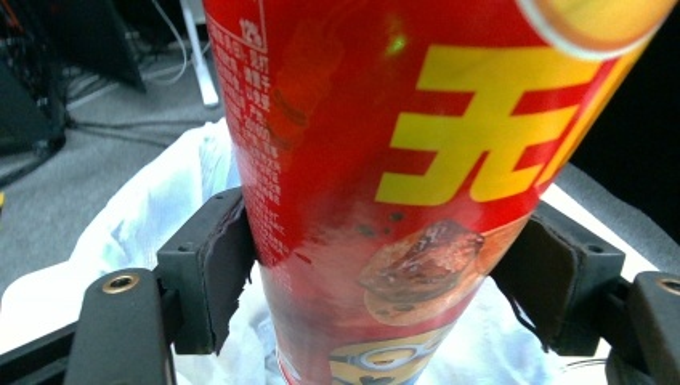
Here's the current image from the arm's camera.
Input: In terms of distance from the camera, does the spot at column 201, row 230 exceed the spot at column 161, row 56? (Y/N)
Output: N
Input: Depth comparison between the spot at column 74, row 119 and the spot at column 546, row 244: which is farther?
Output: spot at column 74, row 119
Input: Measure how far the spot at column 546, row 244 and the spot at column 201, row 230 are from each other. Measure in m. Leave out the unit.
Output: 0.08
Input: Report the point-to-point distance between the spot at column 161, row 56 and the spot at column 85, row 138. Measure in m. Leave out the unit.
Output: 0.71
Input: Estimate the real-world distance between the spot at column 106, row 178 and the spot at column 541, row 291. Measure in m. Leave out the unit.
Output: 1.58
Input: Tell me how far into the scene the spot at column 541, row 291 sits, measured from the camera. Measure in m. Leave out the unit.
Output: 0.08
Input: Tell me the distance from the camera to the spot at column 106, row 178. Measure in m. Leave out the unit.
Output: 1.34
